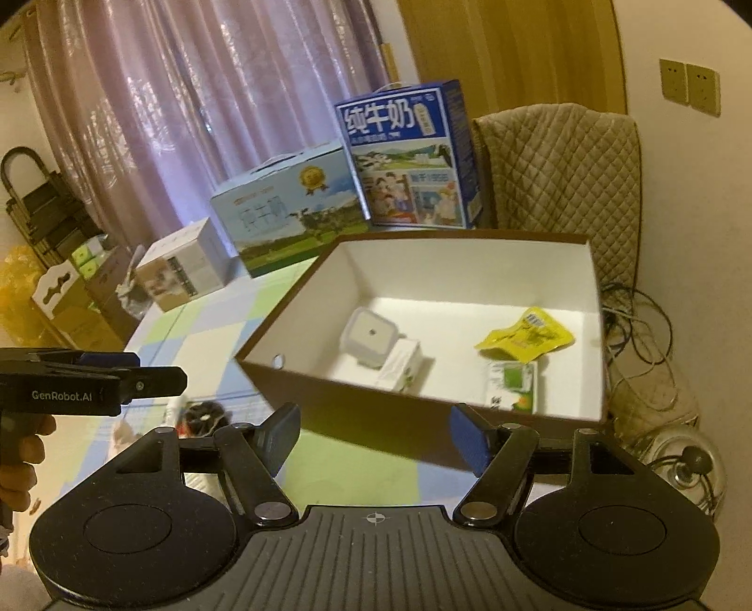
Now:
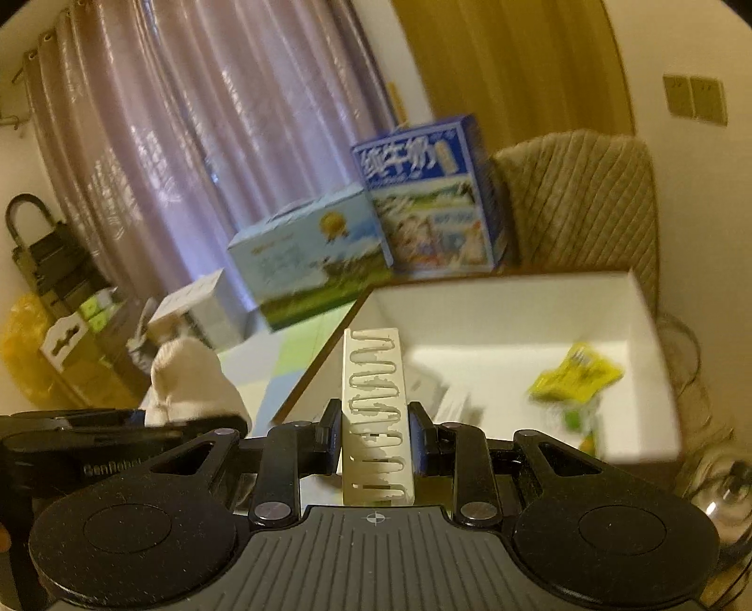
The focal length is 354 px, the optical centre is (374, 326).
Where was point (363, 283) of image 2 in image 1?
[337, 234]
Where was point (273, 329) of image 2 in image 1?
[252, 275]
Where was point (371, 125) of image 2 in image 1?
[367, 82]
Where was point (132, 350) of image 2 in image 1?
[121, 295]
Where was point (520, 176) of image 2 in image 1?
[501, 142]
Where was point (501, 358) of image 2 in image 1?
[458, 314]
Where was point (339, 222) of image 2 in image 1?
[319, 175]
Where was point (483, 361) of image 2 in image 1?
[441, 315]
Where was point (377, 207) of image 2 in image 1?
[357, 162]
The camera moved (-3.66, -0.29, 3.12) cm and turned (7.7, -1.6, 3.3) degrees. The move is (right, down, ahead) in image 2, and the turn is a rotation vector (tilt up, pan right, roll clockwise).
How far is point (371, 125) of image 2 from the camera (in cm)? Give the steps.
Match in image 1: (367, 82)
Lens distortion: too large to triangulate
Depth by eye ≈ 127.7 cm
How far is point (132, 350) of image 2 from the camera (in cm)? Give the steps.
Match in image 1: (121, 295)
Lens distortion: too large to triangulate
Depth by eye ≈ 111.1 cm
